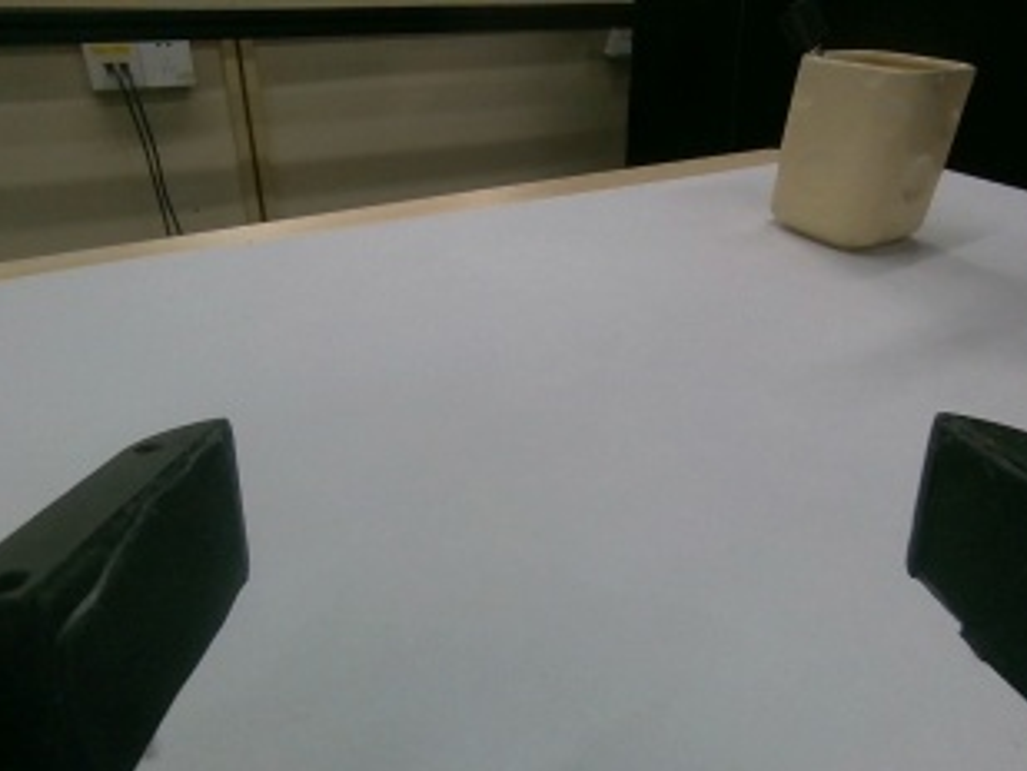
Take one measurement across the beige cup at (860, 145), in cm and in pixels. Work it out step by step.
Real size: about 10.2 cm
Endpoints: (784, 127), (946, 166)
Apparent size = sqrt((946 - 784)^2 + (166 - 127)^2) = 167 px
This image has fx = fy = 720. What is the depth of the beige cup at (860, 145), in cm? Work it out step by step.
Distance from the camera = focal length * real size / apparent size = 720 * 10.2 / 167 = 44.0 cm
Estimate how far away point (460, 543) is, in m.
0.232
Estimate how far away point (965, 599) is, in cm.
8.4
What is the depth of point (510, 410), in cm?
29.6
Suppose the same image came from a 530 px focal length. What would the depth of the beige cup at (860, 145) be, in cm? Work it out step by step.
Distance from the camera = focal length * real size / apparent size = 530 * 10.2 / 167 = 32.4 cm
